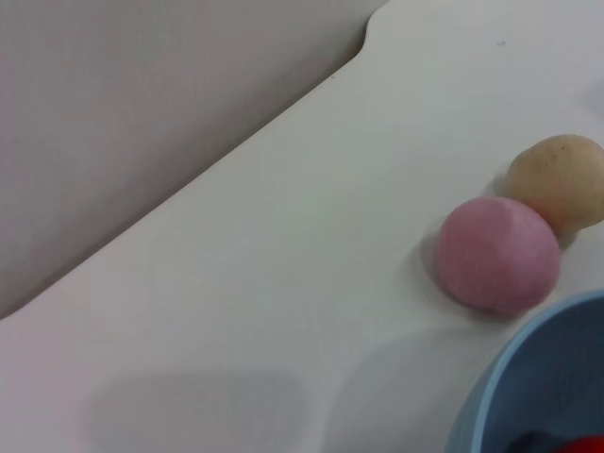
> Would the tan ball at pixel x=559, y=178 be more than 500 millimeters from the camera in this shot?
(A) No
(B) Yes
A
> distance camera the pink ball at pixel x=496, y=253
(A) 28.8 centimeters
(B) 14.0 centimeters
A
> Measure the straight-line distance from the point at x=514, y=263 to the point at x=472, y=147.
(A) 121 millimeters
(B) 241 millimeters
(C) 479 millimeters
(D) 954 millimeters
A
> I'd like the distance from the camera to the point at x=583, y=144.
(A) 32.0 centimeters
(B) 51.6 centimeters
A
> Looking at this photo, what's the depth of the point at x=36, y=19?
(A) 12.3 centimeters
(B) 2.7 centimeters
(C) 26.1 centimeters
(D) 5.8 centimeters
C
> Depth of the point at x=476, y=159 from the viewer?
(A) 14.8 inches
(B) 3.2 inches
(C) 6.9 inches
A
